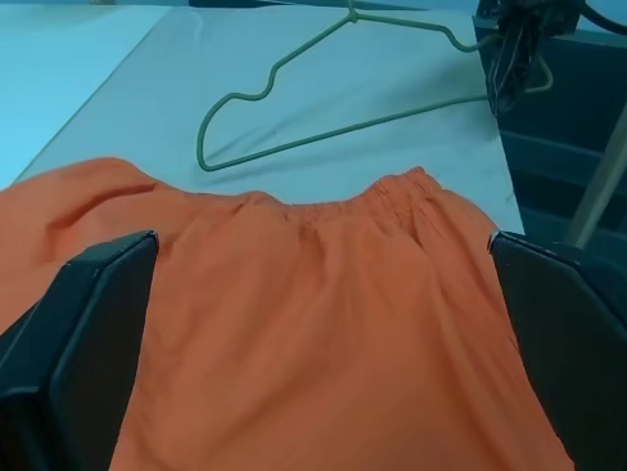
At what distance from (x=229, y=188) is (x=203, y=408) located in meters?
0.19

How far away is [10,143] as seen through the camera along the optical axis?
0.44 meters

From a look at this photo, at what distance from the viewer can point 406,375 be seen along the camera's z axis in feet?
0.82

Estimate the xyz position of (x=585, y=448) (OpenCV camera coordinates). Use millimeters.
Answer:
(40, 32, 78)

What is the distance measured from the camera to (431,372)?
0.823 feet

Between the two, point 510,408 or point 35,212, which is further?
point 35,212

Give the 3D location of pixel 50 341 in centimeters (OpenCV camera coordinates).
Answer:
(-3.4, 1.4, 6.3)

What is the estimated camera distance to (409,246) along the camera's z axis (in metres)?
0.29

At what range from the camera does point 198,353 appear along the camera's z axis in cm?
25.5

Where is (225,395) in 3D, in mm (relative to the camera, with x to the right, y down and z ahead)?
(-43, 78, 244)

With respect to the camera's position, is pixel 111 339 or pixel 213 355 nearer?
pixel 111 339

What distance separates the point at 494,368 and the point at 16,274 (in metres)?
0.27

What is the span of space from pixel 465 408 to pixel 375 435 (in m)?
0.04

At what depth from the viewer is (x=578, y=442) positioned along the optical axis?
0.261ft

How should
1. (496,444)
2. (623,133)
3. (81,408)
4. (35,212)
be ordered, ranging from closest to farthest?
(81,408), (496,444), (35,212), (623,133)

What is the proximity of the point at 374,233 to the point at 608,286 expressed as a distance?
22.1 centimetres

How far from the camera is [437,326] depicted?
26.4cm

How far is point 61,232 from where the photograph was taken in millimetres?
306

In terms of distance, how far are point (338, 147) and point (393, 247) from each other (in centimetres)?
15.4

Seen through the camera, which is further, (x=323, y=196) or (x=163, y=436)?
(x=323, y=196)

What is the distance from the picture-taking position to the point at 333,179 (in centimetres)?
39.0

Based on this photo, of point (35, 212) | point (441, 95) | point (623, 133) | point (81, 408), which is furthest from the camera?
point (623, 133)

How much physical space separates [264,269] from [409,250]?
0.08 meters
